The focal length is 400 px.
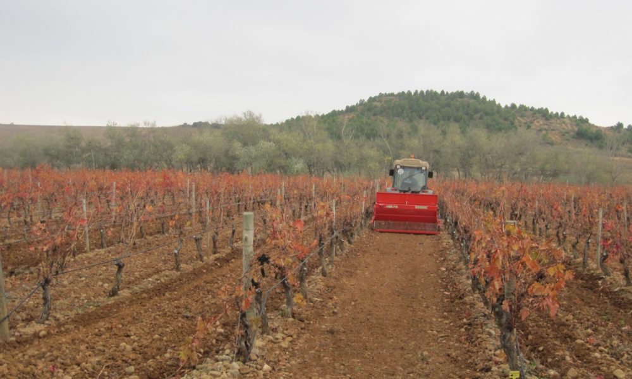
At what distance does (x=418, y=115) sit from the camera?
245 feet

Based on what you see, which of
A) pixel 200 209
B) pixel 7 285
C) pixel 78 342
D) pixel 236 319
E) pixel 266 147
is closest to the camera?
pixel 78 342

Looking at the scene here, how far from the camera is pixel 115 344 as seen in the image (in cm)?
448

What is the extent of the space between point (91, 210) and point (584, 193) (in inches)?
782

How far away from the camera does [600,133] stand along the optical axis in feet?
206

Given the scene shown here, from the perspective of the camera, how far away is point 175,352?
4324 millimetres

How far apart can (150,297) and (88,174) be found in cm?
1538

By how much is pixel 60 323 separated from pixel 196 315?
171cm

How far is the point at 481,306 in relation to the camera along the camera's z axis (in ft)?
20.0

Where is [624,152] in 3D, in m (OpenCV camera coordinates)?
(40.89, -4.91, 52.91)

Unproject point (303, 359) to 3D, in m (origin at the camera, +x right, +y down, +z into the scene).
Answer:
(-0.14, 1.87, 4.38)

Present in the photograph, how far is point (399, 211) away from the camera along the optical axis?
40.3 ft

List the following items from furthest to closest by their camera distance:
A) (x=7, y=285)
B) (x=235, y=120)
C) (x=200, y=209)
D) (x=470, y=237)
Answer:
(x=235, y=120)
(x=200, y=209)
(x=470, y=237)
(x=7, y=285)

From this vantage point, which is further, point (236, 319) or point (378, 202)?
point (378, 202)

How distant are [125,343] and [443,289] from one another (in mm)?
5211

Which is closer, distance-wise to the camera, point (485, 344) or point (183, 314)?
point (485, 344)

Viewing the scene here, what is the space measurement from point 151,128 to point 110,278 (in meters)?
40.3

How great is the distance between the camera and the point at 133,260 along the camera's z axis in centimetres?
835

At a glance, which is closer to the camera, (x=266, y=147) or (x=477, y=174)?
(x=266, y=147)

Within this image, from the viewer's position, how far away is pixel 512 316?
3.84 metres

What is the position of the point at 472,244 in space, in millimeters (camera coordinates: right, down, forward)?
(2904, 1015, 7402)

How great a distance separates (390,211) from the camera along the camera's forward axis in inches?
485

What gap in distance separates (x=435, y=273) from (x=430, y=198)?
4.09 metres
